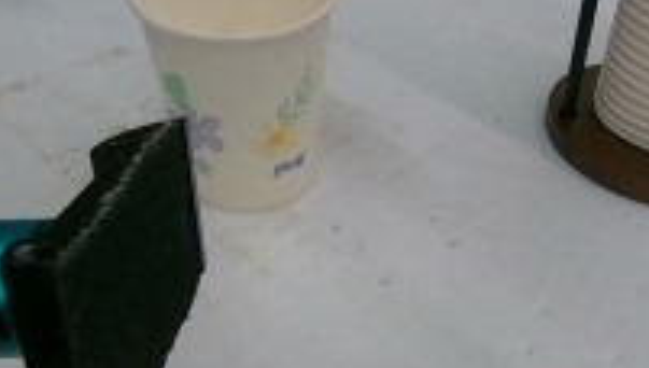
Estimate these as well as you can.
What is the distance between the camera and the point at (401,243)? About 259 millimetres.
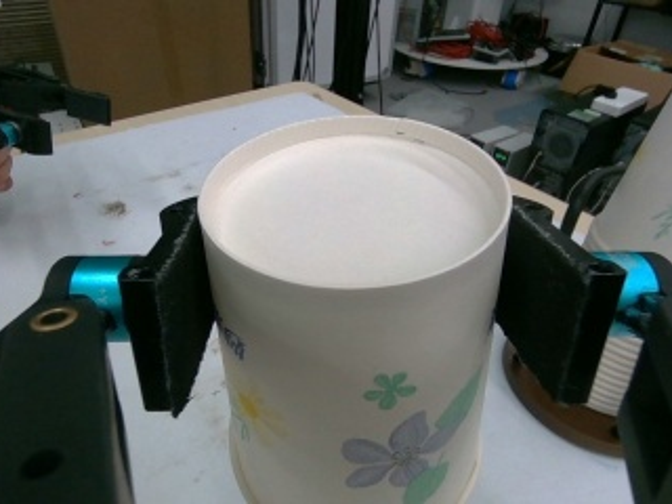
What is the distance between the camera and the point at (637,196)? About 216 millimetres.
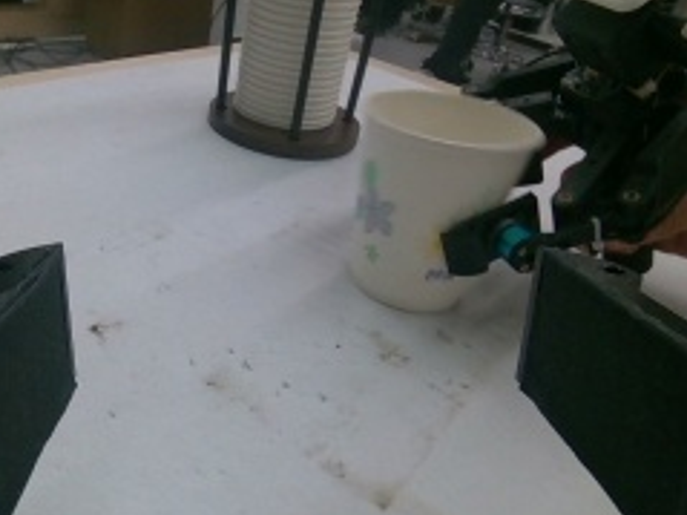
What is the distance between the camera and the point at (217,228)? About 310 millimetres.
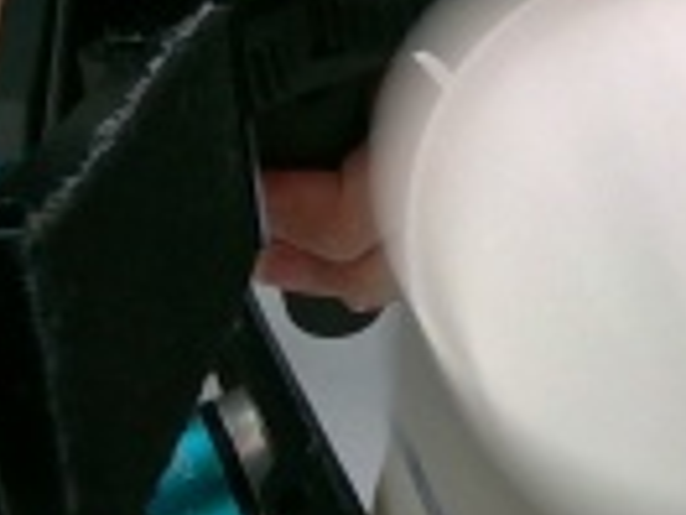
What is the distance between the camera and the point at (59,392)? About 74 millimetres.
